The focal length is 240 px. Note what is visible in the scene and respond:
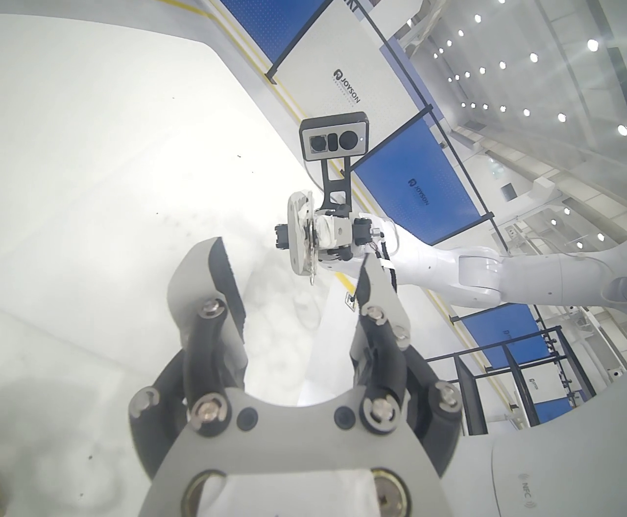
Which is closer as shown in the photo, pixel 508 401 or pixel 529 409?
pixel 529 409

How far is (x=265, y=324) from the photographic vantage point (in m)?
0.329

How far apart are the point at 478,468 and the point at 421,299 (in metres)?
3.369

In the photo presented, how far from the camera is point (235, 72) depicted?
7.264 feet

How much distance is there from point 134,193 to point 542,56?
6.513m

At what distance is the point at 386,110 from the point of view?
2631 mm

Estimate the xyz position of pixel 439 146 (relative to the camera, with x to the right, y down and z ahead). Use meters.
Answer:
(1.575, -1.313, 2.671)

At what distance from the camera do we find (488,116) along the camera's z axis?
546.0 cm

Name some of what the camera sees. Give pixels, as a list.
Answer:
- thin silver key (312,276)

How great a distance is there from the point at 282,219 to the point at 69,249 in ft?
1.078

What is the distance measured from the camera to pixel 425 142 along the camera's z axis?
106.02 inches

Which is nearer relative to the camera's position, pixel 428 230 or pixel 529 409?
pixel 529 409

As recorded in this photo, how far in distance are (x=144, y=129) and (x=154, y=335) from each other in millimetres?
276

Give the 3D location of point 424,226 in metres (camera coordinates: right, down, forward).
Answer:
(1.699, -0.444, 3.272)

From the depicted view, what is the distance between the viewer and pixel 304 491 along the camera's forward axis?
4.8cm

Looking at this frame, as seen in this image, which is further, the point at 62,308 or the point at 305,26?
the point at 305,26

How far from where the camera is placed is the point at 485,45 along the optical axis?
14.626 feet

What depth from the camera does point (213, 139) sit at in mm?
412
